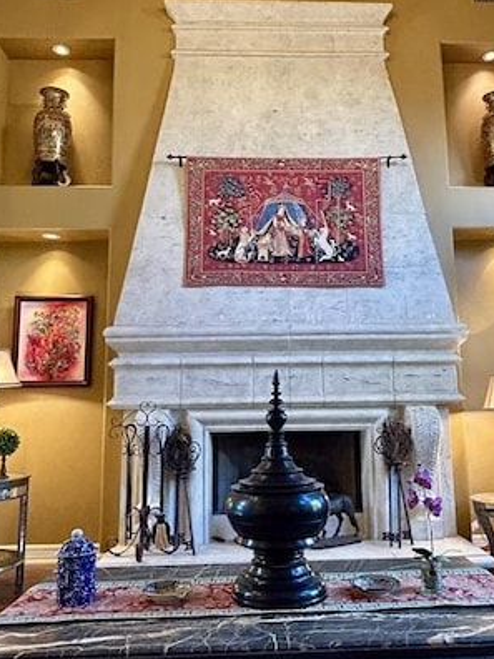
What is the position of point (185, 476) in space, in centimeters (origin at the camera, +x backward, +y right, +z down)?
(-425, -42, 102)

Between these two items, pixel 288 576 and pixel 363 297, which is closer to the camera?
pixel 288 576

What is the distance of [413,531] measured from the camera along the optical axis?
4.31 meters

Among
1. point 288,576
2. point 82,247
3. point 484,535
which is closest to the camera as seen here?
point 288,576

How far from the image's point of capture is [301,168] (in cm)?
459

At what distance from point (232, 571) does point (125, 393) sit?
2.41 metres

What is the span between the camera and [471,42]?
4947 millimetres

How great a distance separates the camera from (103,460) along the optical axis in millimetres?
4599

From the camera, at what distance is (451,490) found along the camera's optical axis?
429 centimetres

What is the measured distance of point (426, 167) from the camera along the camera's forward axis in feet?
15.7

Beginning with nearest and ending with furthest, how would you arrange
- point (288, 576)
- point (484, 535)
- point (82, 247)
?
1. point (288, 576)
2. point (484, 535)
3. point (82, 247)

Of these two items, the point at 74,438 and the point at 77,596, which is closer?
the point at 77,596

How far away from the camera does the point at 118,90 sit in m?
4.86

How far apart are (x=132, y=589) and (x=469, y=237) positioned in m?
4.14

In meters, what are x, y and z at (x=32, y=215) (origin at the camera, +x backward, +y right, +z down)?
(-4.75, -1.65, -0.89)

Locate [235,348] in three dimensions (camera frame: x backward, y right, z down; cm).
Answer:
(-433, -7, 13)

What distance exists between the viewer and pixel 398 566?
6.44 ft

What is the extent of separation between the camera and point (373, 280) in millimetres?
4440

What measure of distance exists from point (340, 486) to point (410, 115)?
118 inches

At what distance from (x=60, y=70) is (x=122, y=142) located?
3.63 feet

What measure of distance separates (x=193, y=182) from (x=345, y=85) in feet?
4.75

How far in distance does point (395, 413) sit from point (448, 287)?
108 centimetres
